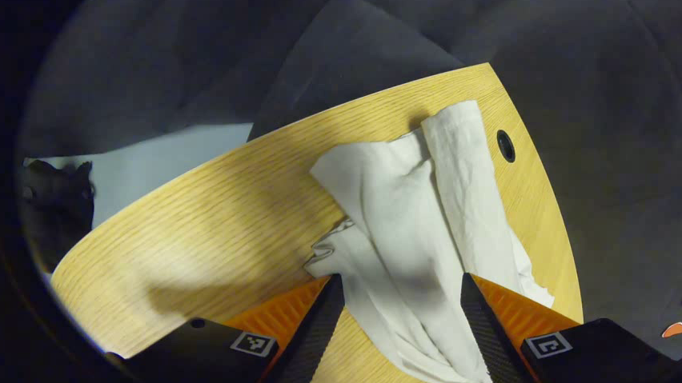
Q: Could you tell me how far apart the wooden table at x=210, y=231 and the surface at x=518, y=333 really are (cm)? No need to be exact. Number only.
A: 17
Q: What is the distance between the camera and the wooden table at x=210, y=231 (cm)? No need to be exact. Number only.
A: 14
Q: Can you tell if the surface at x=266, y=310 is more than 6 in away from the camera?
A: No
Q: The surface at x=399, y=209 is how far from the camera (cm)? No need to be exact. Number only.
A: 17
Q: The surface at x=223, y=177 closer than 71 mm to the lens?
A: No
